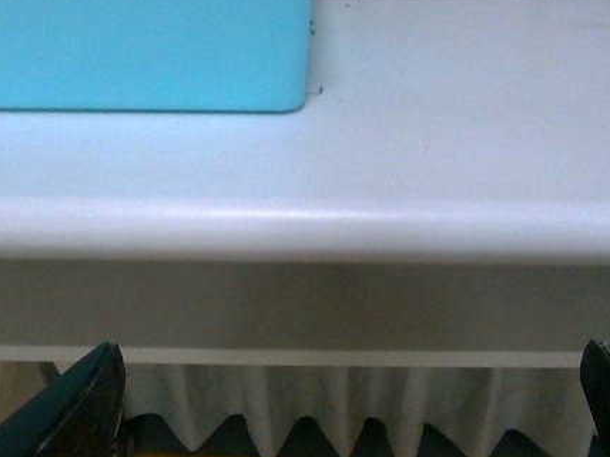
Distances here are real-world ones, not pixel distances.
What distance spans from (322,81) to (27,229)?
0.209 meters

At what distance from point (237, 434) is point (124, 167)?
2.499ft

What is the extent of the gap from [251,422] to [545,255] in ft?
2.342

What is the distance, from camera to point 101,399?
8.9cm

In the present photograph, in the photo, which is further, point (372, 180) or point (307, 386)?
point (307, 386)

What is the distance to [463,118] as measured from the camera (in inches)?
13.13

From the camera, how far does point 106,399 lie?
0.296 ft

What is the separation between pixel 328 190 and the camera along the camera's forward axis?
0.867ft

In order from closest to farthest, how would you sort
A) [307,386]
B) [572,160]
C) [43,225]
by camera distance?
[43,225], [572,160], [307,386]

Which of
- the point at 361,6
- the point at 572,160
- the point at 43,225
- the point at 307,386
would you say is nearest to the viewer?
the point at 43,225

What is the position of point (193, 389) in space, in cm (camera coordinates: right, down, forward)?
(-17.1, 24.6, 86.6)

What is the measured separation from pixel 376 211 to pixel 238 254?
0.063 metres

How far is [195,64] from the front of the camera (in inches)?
12.03

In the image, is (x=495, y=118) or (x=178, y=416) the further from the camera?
(x=178, y=416)

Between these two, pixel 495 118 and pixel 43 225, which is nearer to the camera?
pixel 43 225

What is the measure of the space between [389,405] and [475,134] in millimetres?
657

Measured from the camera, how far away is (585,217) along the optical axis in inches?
9.92

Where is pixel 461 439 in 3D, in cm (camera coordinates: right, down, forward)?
(24.8, 33.5, 90.7)

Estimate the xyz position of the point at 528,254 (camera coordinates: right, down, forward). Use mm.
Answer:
(97, 11, 250)

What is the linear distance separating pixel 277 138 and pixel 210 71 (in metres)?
0.054

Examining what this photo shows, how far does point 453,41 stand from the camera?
0.473 metres

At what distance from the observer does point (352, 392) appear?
2.864ft

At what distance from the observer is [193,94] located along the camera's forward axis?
1.034ft
